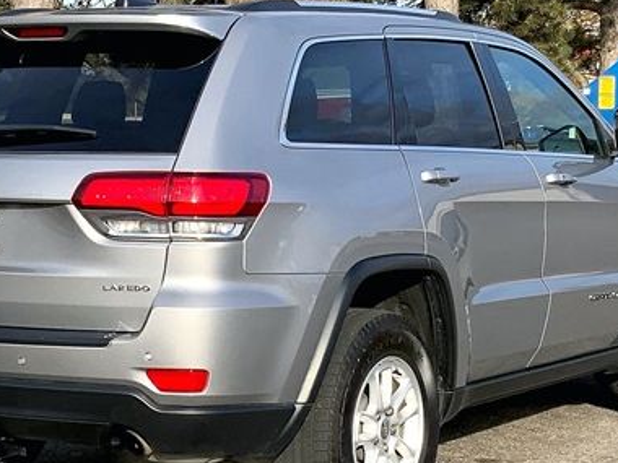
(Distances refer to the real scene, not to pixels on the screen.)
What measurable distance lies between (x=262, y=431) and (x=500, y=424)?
272 cm

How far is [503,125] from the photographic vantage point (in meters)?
5.73

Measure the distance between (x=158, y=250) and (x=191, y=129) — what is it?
392 mm

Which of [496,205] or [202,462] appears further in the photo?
[496,205]

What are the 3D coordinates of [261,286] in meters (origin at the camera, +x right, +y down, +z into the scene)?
(-0.14, 0.17, 4.25)

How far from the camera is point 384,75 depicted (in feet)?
17.0

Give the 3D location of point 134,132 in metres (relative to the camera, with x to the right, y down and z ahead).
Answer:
(-0.53, -0.30, 4.33)

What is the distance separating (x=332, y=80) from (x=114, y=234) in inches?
42.4

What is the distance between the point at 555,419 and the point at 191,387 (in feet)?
10.6

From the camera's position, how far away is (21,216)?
14.3 feet

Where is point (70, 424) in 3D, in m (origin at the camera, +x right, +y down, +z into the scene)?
(-0.72, 0.59, 4.26)

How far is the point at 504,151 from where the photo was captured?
5.66 meters

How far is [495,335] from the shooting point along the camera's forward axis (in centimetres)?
545

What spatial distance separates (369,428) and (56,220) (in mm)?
1323

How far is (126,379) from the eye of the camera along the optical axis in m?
4.19

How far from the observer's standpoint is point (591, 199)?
617cm

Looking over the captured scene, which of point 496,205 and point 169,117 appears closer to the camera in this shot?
point 169,117

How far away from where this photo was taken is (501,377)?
220 inches

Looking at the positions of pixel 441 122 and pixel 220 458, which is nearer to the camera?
pixel 220 458

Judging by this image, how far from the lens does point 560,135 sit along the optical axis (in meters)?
6.20

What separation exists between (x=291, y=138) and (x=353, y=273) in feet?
1.56
